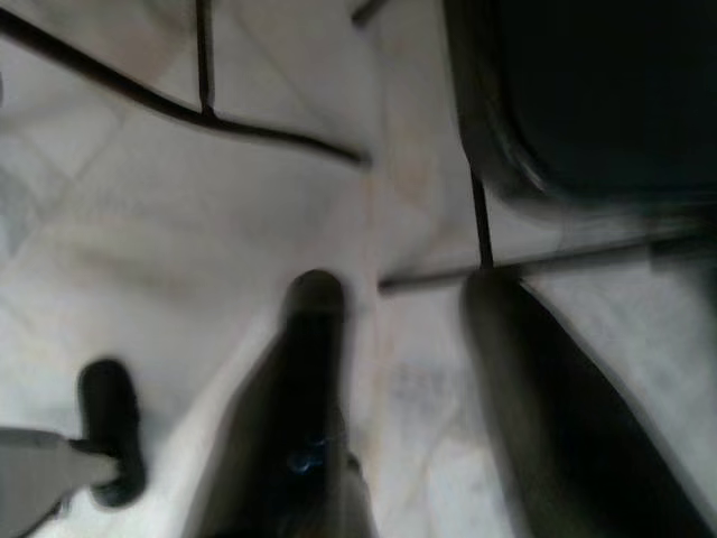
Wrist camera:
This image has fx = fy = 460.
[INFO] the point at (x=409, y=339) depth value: 25.9 in
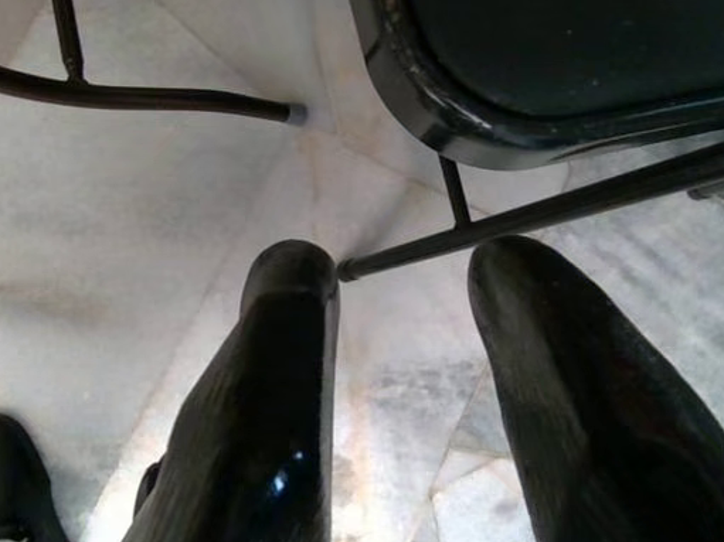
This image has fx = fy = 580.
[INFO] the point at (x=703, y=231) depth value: 28.0 in
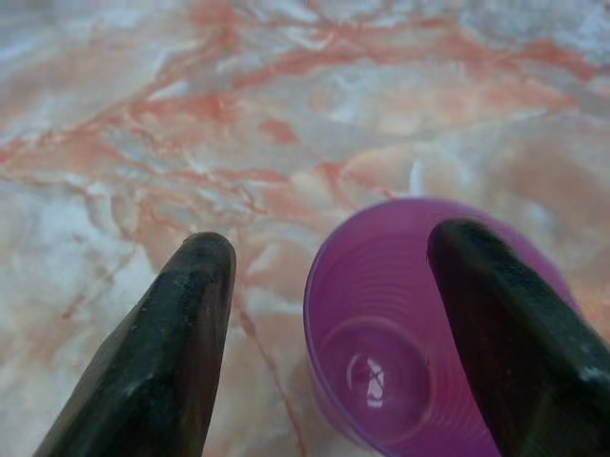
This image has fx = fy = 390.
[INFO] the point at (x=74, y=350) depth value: 6.7 in
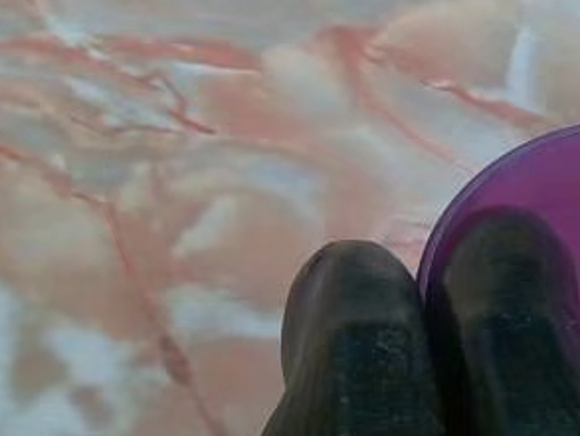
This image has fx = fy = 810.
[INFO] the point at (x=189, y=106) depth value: 8.8 in
